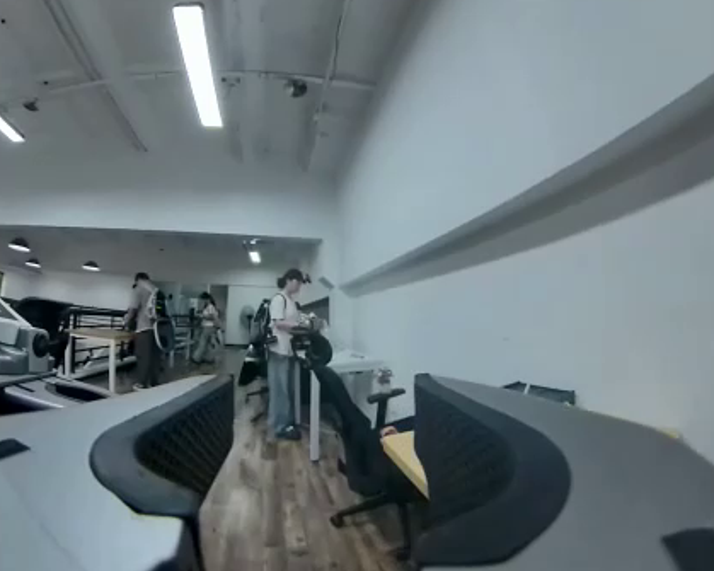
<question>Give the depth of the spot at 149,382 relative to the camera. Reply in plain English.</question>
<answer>I'd say 255 cm.</answer>
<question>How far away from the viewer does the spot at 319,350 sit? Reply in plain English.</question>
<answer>Around 106 cm.</answer>
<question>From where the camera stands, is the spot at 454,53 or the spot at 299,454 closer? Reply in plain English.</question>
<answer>Should be the spot at 454,53.</answer>
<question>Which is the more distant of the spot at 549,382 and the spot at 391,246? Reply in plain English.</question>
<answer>Farther: the spot at 391,246</answer>
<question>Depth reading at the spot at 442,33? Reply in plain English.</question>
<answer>About 99 cm.</answer>
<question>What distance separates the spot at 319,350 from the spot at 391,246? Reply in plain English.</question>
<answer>approx 95 cm</answer>
